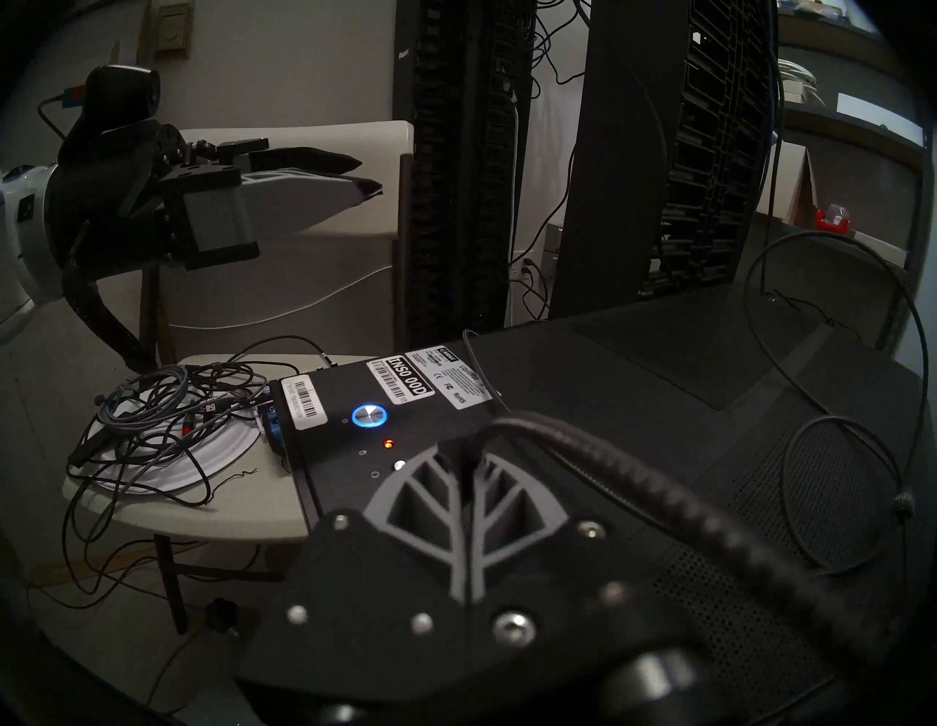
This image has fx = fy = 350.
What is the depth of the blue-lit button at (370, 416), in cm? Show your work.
Actual size ≈ 1.8 cm
Edge pixels: (351, 416), (387, 416)
Size in pixels = 387 - 351 = 36 px
Depth = focal length · actual size / size in pixels = 350 · 1.8 / 36 = 17.5 cm
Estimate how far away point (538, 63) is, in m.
0.945
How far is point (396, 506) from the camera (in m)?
0.086
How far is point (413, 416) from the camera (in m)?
0.184
